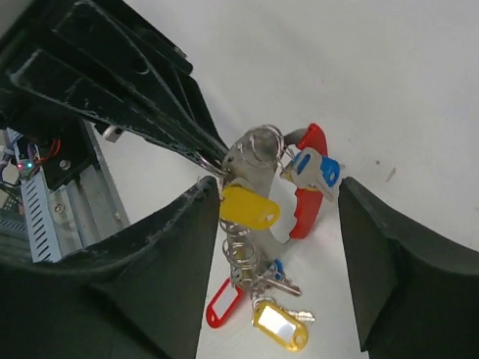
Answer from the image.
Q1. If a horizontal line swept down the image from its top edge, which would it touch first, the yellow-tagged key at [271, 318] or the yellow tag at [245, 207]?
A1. The yellow tag.

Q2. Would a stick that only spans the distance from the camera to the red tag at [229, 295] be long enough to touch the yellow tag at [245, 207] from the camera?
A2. Yes.

